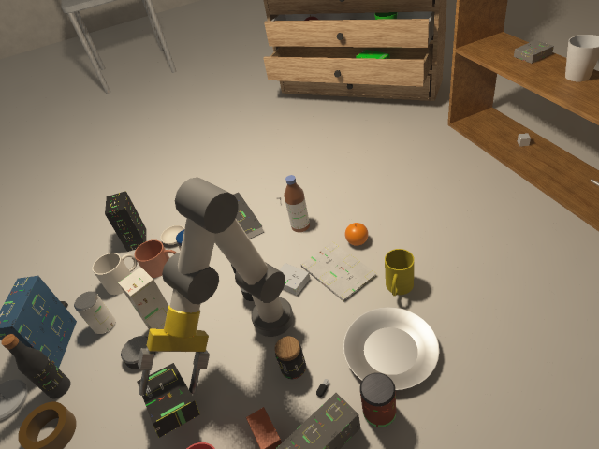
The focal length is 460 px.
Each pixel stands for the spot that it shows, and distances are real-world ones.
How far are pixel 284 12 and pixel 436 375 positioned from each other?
1.564 m

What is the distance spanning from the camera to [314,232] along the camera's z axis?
58.41 inches

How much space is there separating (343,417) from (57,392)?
744 millimetres

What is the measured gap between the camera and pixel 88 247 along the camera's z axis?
1607mm

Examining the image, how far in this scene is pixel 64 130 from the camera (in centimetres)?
229.5

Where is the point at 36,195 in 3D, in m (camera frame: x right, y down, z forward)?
(-1.091, -0.118, 1.899)

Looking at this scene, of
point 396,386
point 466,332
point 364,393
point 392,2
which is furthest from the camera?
point 392,2

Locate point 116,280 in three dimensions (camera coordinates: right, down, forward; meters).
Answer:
(-0.552, 0.168, 1.384)

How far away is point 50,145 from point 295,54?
124.8 centimetres

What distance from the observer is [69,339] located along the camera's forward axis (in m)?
1.319

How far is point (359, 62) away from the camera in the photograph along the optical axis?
1.802 meters

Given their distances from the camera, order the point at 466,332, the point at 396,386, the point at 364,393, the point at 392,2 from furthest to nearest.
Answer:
the point at 392,2 → the point at 466,332 → the point at 396,386 → the point at 364,393

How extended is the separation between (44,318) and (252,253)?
63.3cm

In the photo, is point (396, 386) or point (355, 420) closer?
point (355, 420)

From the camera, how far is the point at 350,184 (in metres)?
1.631

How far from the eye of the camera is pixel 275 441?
0.951 metres

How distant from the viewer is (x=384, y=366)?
110.5 centimetres

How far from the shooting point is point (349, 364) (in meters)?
1.100

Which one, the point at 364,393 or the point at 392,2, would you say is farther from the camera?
the point at 392,2

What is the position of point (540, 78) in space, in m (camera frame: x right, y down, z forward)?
(0.714, -0.434, 1.359)

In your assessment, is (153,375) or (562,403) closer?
(562,403)

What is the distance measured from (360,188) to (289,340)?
0.697 meters

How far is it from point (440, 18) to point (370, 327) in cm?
124.9
